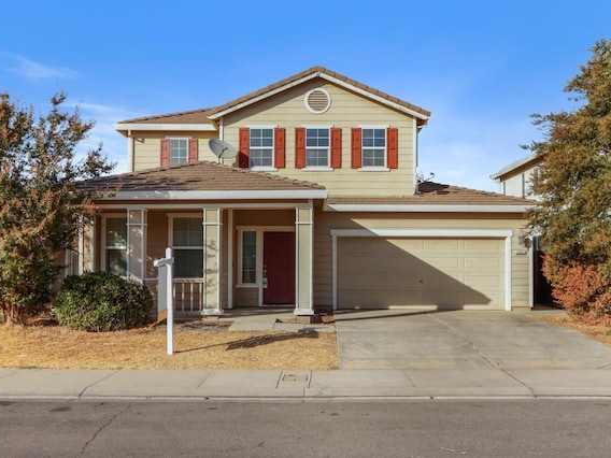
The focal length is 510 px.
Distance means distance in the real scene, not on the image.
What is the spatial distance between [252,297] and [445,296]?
568 centimetres

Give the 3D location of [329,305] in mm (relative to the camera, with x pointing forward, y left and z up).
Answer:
(14784, -710, -2248)

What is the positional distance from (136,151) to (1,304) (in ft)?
27.8

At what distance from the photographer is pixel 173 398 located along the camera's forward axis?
22.7 ft

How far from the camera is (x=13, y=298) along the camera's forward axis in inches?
427

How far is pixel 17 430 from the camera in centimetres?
557

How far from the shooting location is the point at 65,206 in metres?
11.0

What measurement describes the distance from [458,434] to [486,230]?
10.3 metres

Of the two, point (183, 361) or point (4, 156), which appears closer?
point (183, 361)

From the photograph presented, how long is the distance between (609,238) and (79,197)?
39.1 feet

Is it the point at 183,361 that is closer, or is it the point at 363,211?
the point at 183,361

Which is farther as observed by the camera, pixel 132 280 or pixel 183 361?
pixel 132 280

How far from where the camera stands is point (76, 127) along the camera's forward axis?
11368 mm

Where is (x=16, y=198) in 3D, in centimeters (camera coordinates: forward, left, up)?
(1063, 597, 63)

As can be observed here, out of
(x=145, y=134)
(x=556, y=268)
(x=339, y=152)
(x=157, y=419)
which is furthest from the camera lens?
(x=145, y=134)

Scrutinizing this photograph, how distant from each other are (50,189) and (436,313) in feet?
33.2

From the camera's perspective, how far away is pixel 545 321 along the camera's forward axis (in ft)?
41.1

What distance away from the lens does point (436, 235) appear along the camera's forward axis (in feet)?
48.4

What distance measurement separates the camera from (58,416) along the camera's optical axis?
6.11 metres

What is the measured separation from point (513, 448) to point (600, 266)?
8.51 metres

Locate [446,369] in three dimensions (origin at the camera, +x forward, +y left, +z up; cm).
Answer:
(842, -237, -235)

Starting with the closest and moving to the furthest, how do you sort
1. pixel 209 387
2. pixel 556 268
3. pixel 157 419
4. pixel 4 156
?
pixel 157 419 < pixel 209 387 < pixel 4 156 < pixel 556 268

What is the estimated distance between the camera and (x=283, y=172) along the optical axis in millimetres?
15702
